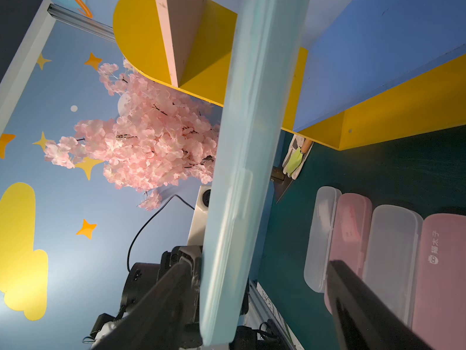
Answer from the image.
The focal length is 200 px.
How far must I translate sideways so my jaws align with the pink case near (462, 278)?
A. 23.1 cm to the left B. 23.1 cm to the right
B

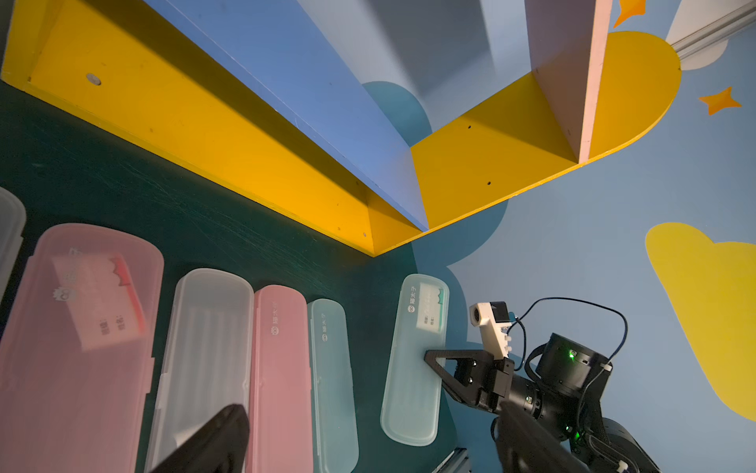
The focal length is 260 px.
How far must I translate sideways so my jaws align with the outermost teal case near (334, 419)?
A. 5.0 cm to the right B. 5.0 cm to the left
B

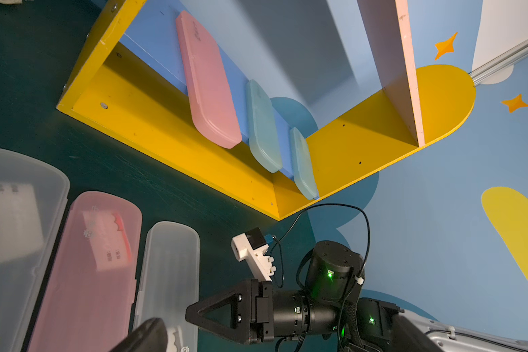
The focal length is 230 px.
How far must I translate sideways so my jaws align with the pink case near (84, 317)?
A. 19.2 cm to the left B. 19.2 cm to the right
A

